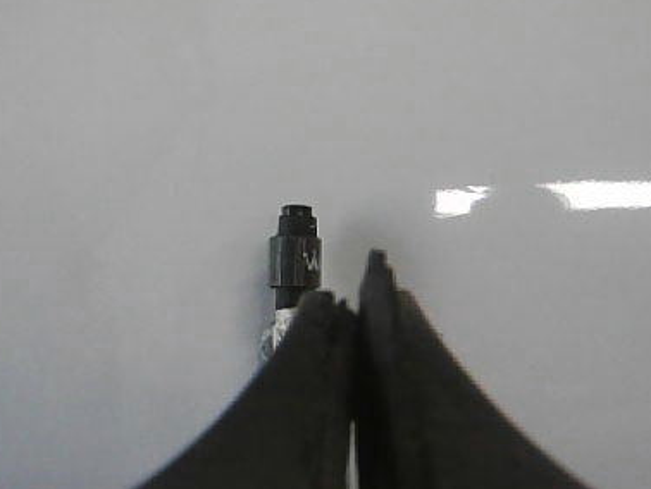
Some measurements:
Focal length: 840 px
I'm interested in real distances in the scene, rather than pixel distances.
| point-to-point distance pixel column 460, row 233–pixel column 157, row 207 | 13.4 centimeters |
| depth to pixel column 64, row 150 | 38.2 centimeters |
| camera range to pixel column 347, row 195 | 37.2 centimeters |
| Euclidean distance pixel column 347, row 195 to pixel column 33, row 80 | 15.2 centimeters |
| camera depth of pixel column 531, row 52 | 36.8 centimeters |
| estimated 3D distance, pixel column 117, row 164 to pixel column 64, row 150 | 2.5 centimeters |
| sensor-to-pixel column 157, row 207 distance | 37.8 centimeters |
